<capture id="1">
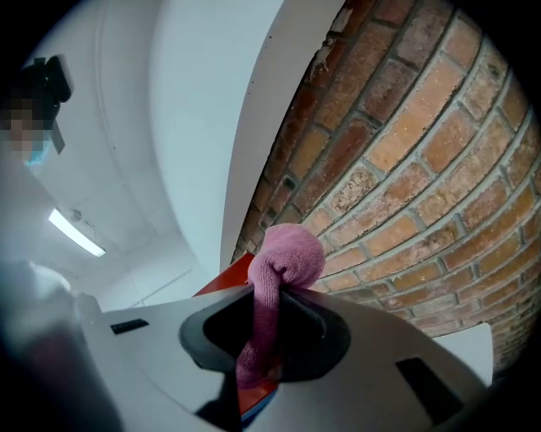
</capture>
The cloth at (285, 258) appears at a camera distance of 96mm.
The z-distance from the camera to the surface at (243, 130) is 159mm.
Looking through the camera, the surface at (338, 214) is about 249mm away.
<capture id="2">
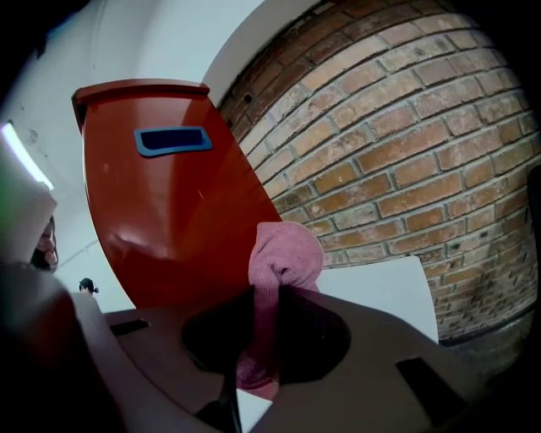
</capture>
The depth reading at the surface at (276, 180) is 394mm.
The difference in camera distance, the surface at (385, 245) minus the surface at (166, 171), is 185mm.
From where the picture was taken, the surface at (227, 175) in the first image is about 215mm away.
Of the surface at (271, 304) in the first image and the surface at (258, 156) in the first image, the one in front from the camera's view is the surface at (271, 304) in the first image.
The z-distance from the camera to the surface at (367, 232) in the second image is 294mm.
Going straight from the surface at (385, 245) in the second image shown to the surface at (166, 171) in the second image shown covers 459mm.
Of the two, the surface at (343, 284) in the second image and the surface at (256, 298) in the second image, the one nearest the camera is the surface at (256, 298) in the second image.
